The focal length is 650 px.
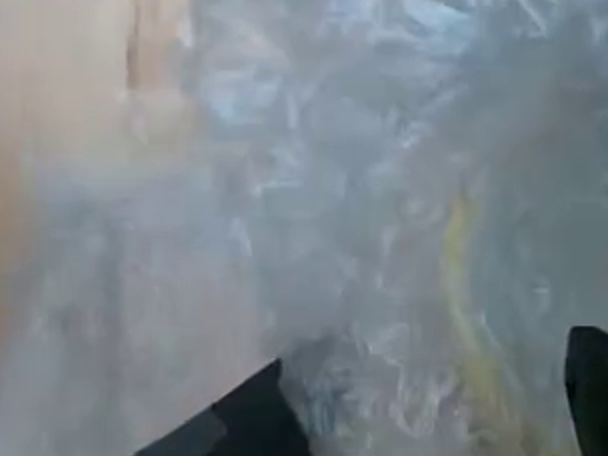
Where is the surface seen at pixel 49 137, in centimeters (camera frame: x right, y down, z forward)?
(-10.0, -3.6, 28.0)

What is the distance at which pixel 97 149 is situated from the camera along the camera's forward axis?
0.272 meters

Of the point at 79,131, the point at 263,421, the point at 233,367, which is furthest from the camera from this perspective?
the point at 79,131

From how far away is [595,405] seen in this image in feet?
0.288

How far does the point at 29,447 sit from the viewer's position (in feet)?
0.747

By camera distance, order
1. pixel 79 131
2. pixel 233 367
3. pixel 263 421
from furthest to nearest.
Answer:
pixel 79 131 → pixel 233 367 → pixel 263 421

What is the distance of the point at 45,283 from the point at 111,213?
3.4cm

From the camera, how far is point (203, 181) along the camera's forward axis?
257mm

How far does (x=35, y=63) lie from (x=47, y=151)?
0.046 metres

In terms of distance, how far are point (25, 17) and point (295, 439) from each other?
0.957ft

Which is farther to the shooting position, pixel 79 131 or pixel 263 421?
pixel 79 131

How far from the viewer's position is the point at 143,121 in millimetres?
274

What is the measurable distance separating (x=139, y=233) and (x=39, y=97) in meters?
0.082

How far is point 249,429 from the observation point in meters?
0.069

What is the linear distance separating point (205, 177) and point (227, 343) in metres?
0.066

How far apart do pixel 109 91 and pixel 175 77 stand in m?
0.028

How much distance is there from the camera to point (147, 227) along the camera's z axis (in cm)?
25.3

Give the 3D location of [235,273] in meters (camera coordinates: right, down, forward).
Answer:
(-0.024, 0.016, 0.238)

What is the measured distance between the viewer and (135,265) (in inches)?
9.74

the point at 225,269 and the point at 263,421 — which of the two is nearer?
the point at 263,421

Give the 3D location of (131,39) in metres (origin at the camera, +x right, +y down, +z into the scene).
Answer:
(-0.072, -0.080, 0.293)

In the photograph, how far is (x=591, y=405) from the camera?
8.9 centimetres
